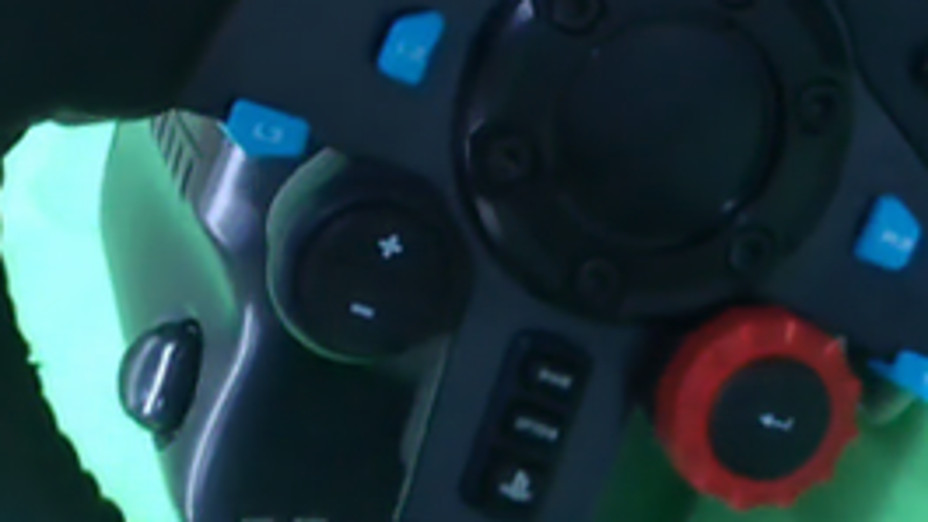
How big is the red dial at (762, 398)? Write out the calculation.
Real span ≈ 3.3 cm
Edges: (708, 491), (805, 325)
Span in pixels = sqrt((805 - 708)^2 + (491 - 325)^2) = 192 px
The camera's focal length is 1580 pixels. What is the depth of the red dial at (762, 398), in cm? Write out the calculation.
Depth = focal length * real span / span in pixels = 1580 * 3.3 / 192 = 27.2 cm
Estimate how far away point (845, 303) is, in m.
0.281
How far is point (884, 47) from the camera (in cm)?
27.6
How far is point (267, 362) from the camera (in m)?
0.335
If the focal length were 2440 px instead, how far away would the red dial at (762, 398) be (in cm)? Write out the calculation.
Depth = focal length * real span / span in pixels = 2440 * 3.3 / 192 = 41.9 cm
